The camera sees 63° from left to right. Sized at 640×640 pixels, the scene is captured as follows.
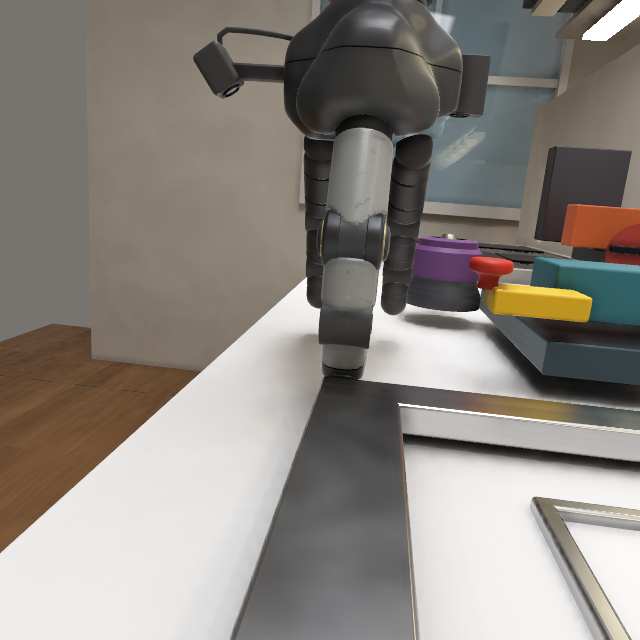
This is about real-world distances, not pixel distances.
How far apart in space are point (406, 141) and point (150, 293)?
9.525 feet

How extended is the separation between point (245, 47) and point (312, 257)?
8.852ft

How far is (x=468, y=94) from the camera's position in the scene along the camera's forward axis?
29.2 centimetres

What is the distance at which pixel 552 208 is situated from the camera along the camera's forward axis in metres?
0.734

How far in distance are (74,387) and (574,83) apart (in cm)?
294.4

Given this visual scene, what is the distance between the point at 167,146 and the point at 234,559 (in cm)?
299.3

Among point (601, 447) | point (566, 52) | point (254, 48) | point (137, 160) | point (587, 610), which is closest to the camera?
point (587, 610)

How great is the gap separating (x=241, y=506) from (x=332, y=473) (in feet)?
0.124

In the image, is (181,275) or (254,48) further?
(181,275)

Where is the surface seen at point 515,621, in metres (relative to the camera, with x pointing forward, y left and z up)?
(0.143, -0.054, -0.083)

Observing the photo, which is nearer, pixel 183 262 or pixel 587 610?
pixel 587 610

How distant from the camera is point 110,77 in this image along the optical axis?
9.227 ft

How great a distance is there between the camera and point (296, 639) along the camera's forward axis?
0.107 metres

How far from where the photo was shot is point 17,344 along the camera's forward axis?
131.67 inches

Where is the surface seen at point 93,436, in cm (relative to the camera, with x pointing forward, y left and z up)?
(219.7, 95.4, -49.1)

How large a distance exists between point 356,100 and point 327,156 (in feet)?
0.295

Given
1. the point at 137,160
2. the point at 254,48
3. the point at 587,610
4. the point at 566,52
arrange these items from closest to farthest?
the point at 587,610, the point at 566,52, the point at 254,48, the point at 137,160

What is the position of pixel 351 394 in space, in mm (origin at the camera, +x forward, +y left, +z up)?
(249, -15, -36)

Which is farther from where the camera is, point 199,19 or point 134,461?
point 199,19

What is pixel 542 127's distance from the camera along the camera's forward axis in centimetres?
193.8

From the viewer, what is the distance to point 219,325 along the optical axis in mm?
3033

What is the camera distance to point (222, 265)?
116.39 inches

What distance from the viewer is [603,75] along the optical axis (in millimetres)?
1417
